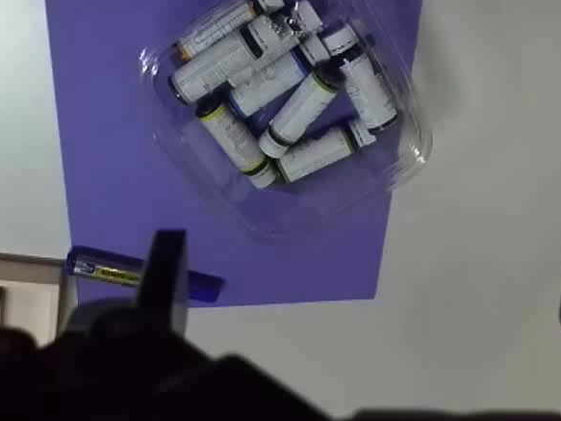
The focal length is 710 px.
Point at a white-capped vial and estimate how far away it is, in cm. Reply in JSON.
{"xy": [318, 150], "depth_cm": 52.3}
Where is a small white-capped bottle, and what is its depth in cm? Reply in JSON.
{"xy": [315, 92], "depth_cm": 48.2}
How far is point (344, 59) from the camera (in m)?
0.489
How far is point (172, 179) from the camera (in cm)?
54.9
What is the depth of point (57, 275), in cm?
57.0
